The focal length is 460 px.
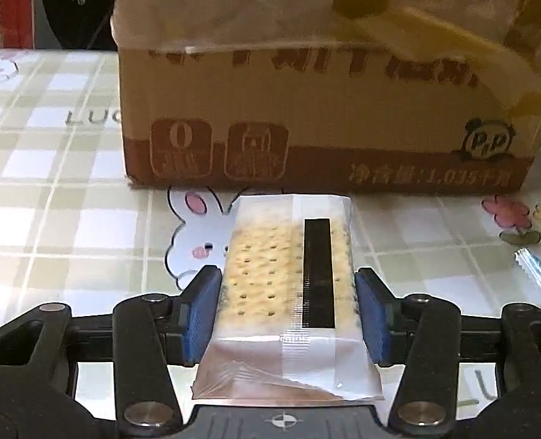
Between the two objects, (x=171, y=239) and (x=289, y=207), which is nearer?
(x=289, y=207)

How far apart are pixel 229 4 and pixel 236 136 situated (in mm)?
81

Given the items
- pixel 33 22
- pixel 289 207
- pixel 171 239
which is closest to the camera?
pixel 289 207

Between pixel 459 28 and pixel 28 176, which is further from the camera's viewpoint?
pixel 28 176

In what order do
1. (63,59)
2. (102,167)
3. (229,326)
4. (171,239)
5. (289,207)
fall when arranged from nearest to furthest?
1. (229,326)
2. (289,207)
3. (171,239)
4. (102,167)
5. (63,59)

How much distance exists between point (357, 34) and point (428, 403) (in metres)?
0.196

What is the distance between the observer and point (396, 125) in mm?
267

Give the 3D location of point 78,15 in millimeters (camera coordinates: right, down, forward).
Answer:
(-583, -591, 1199)

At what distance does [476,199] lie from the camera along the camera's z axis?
31.2cm

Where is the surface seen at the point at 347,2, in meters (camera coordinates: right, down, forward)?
(0.036, -0.104, 0.203)

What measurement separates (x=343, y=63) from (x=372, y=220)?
101mm

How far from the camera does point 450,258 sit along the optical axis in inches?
10.58

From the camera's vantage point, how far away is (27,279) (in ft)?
0.721

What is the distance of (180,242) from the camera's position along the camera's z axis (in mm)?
256

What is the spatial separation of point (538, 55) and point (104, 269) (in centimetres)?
27.5

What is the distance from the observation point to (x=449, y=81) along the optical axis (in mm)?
248

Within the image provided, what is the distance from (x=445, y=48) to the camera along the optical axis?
0.704ft

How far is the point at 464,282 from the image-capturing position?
255 millimetres

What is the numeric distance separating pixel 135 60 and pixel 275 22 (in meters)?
0.075

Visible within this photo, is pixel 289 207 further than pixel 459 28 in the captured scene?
No

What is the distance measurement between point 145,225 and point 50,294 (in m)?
0.071

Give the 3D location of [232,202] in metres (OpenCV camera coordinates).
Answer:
(-0.023, -0.011, 0.285)

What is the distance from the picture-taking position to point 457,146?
0.926 feet
